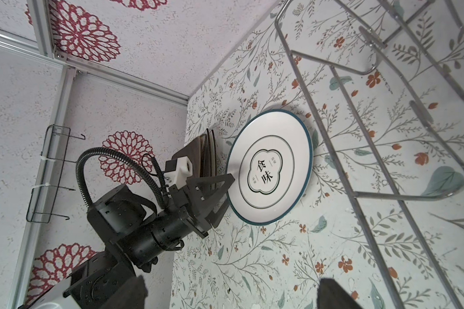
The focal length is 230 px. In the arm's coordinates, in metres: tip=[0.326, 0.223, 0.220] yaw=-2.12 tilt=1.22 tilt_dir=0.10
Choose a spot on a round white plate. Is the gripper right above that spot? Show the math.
Round white plate: at (271, 152)
Spot straight below the gripper: (433, 274)
Error right in the image ≈ -0.178 m
Error up in the image ≈ 0.174 m
Image right, in the arm's axes = (cos(yaw), sin(yaw)) = (cos(-2.12), sin(-2.12)) = (-0.522, -0.853)
Image up, in the arm's axes = (-sin(yaw), cos(yaw)) = (0.853, -0.522)
Move = error right × image right + error up × image up = -0.178 × (-0.522, -0.853) + 0.174 × (0.853, -0.522) = (0.241, 0.061) m
Target = tip + move = (0.326, 0.223) + (0.241, 0.061) = (0.567, 0.284) m
Length of the move = √(0.241² + 0.061²) = 0.249 m
Lined up (within 0.02 m)? 0.249 ≥ 0.02, so no
